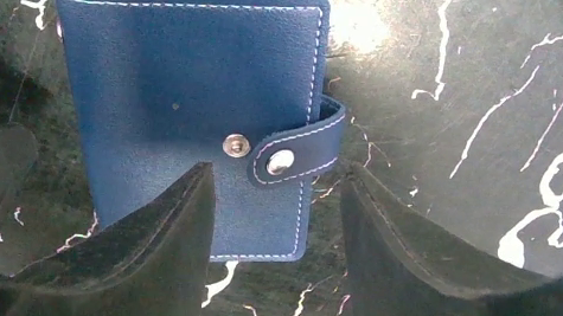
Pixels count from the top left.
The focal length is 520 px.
> Horizontal direction for moving the card holder seen at <196, 43> to the metal stud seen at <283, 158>? (left/right)
right
> Using the metal stud as the anchor, which vertical direction in the image is the card holder seen at <196, 43>? Answer up or down.
up
